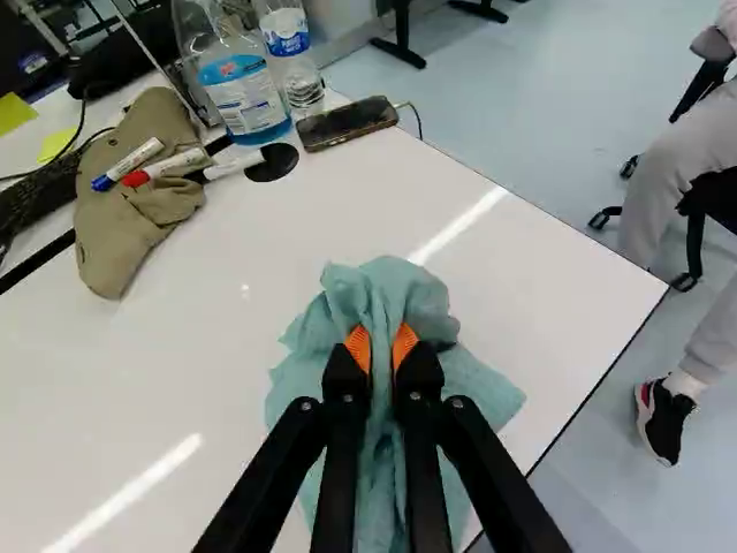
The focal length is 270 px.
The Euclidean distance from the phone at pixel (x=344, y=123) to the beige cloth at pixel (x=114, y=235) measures 36.9 centimetres.
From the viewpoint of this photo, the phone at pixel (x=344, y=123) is 44.5 centimetres away.
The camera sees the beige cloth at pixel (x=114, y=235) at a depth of 36.6 centimetres.
